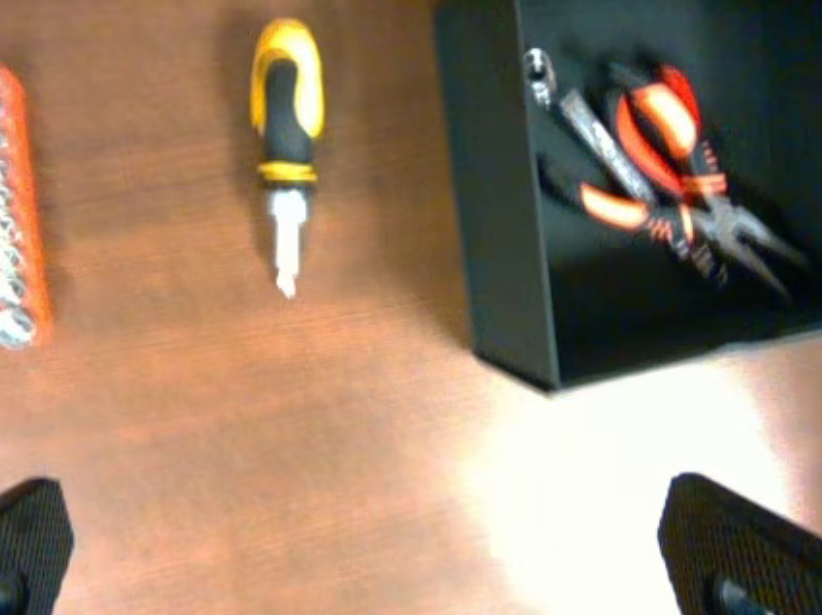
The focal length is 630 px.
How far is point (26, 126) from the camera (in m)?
0.280
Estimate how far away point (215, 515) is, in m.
0.313
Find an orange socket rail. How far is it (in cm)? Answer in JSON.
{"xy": [22, 322], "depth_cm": 26.9}
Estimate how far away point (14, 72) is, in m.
0.278
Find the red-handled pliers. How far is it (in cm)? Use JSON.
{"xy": [652, 105], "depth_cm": 31.9}
